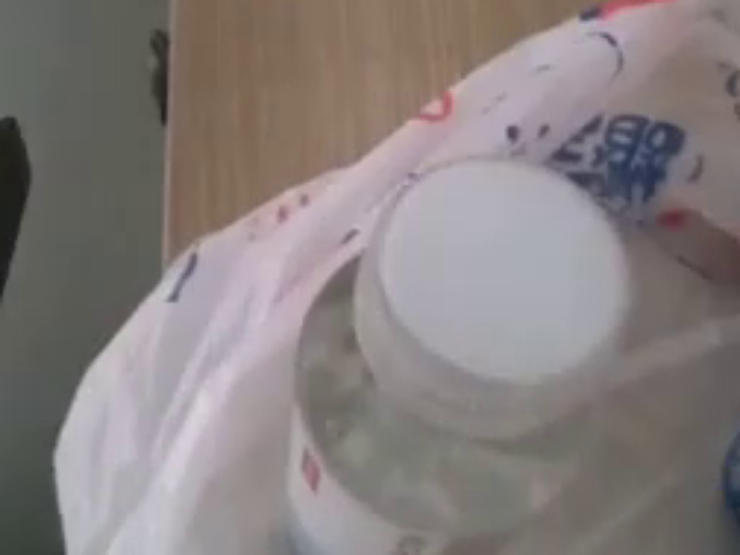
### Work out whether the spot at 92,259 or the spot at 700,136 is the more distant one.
The spot at 92,259

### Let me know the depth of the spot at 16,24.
About 116.3 centimeters

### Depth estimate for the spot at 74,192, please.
About 106.5 centimeters

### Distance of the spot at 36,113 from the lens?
About 110.9 centimeters

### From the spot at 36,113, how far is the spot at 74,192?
About 12.4 centimeters

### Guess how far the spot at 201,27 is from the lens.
About 37.1 centimeters

